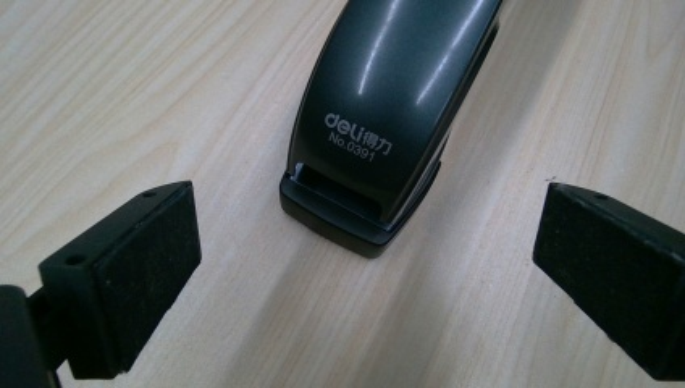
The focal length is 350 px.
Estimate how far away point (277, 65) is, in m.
0.169
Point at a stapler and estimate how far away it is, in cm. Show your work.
Pixel: (388, 105)
Opposite edges: (311, 77), (448, 134)
Span in pixels = √((448 − 311)² + (134 − 77)²) = 148 px
Real span ≈ 4.3 cm
Depth = focal length × real span / span in pixels = 350 × 4.3 / 148 = 10.2 cm
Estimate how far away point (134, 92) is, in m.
0.161
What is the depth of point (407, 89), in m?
0.097
